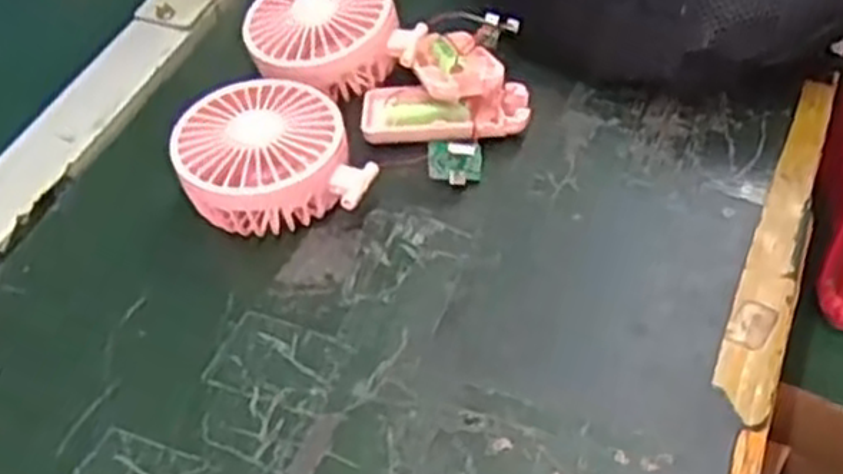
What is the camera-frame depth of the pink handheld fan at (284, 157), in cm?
51.8
